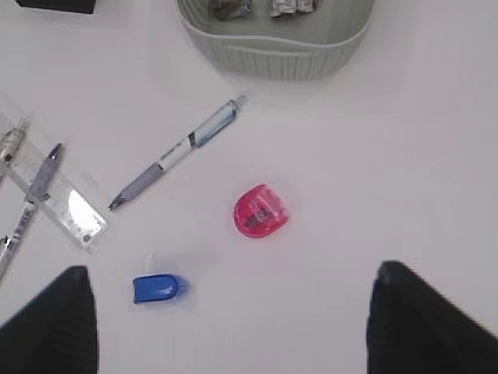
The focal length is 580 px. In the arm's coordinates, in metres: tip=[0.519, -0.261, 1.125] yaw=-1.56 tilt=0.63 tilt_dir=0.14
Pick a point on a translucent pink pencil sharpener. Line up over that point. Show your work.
Translucent pink pencil sharpener: at (262, 213)
Going straight down, the gripper lands at: (260, 276)
Gap right in the picture ≈ 0.003 m
Gap up in the picture ≈ 0.049 m
Picture right, in the arm's axes = (cos(yaw), sin(yaw)) = (cos(-1.56), sin(-1.56)) = (0.011, -1.000)
Picture up, in the arm's axes = (-sin(yaw), cos(yaw)) = (1.000, 0.011)
Move = gap right * picture right + gap up * picture up = 0.003 * (0.011, -1.000) + 0.049 * (1.000, 0.011) = (0.049, -0.002) m
Target = tip + move = (0.519, -0.261) + (0.049, -0.002) = (0.568, -0.263) m
Distance to move = sqrt(0.049^2 + (-0.002)^2) = 0.049 m
Lined up already (within 0.02 m)? 0.049 >= 0.02, so no
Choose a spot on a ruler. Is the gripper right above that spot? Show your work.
Ruler: at (64, 205)
Going straight down, the gripper lands at: (260, 276)
Gap right in the picture ≈ -0.164 m
Gap up in the picture ≈ 0.061 m
Picture right, in the arm's axes = (cos(yaw), sin(yaw)) = (cos(-1.56), sin(-1.56)) = (0.011, -1.000)
Picture up, in the arm's axes = (-sin(yaw), cos(yaw)) = (1.000, 0.011)
Move = gap right * picture right + gap up * picture up = -0.164 * (0.011, -1.000) + 0.061 * (1.000, 0.011) = (0.059, 0.165) m
Target = tip + move = (0.519, -0.261) + (0.059, 0.165) = (0.578, -0.096) m
Distance to move = sqrt(0.059^2 + 0.165^2) = 0.175 m
Lined up (within 0.02 m)? 0.175 >= 0.02, so no
